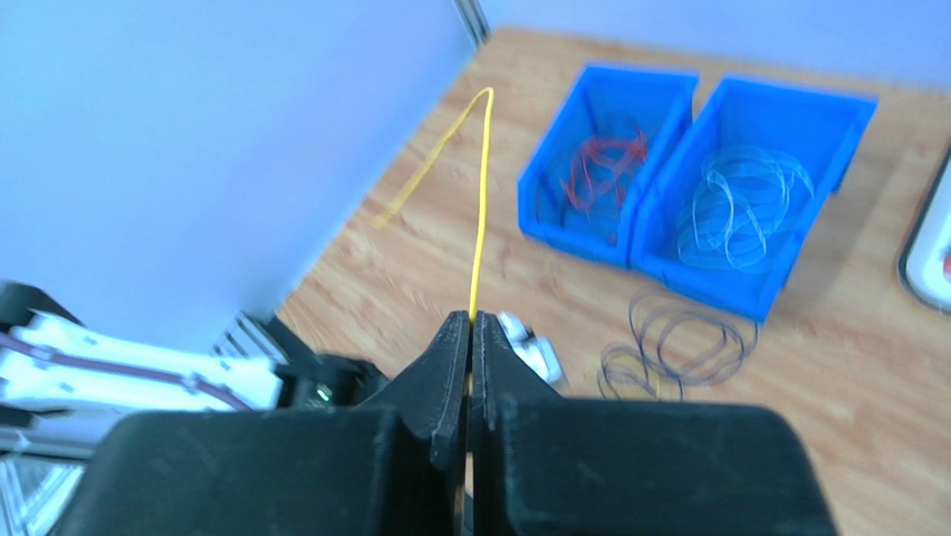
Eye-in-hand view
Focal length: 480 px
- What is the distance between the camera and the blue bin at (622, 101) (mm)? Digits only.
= 664
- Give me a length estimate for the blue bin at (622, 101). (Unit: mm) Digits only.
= 251
